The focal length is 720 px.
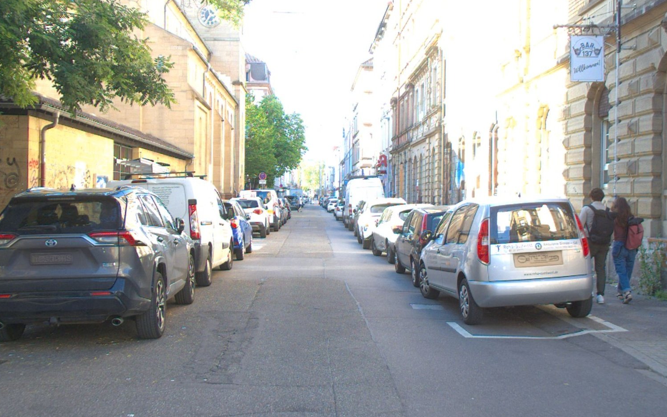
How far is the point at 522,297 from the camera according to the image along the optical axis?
898 cm

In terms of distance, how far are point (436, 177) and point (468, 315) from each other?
2362 centimetres

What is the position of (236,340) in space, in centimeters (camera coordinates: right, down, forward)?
(-109, 142, 808)

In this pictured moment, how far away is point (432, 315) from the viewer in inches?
410

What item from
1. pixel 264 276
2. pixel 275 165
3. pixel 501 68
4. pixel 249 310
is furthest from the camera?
pixel 275 165

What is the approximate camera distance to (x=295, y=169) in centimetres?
7766

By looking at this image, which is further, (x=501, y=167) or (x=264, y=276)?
(x=501, y=167)

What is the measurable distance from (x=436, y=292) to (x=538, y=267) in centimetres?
312

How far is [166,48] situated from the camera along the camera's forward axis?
36.7 metres

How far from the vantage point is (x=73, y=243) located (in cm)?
720

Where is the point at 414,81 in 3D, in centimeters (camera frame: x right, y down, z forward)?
(463, -692, 4094)

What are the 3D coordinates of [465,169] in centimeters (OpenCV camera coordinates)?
(535, -150, 2901)

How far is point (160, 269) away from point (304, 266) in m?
9.01

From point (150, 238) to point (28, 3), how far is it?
137 inches

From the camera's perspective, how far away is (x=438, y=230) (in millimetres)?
11475

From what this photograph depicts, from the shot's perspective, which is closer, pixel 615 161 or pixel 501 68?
pixel 615 161

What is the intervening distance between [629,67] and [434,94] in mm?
21567

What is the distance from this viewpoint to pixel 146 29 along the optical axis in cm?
995

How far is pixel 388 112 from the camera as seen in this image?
54.9 m

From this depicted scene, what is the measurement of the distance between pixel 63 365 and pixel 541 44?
1517cm

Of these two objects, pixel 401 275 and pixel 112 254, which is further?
pixel 401 275

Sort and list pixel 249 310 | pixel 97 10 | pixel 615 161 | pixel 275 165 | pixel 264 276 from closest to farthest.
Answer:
1. pixel 97 10
2. pixel 249 310
3. pixel 615 161
4. pixel 264 276
5. pixel 275 165

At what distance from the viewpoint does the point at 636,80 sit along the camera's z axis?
1295 centimetres
